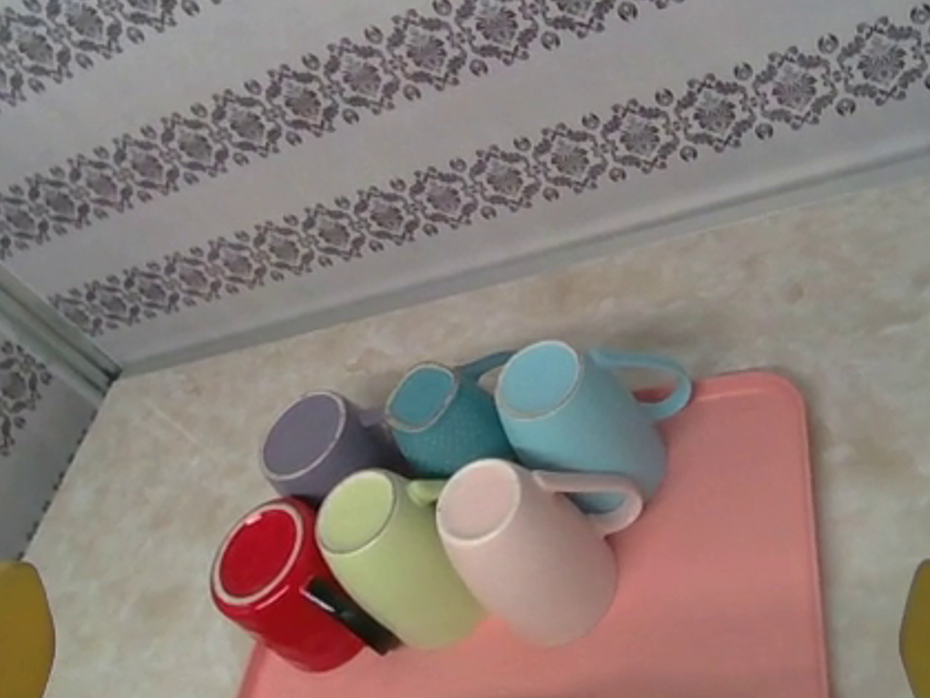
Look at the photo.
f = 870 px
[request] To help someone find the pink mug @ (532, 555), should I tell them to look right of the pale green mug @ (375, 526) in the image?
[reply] yes
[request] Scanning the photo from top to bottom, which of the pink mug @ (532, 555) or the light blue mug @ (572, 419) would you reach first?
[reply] the light blue mug
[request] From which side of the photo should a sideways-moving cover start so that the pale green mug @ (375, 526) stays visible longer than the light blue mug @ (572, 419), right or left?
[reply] right
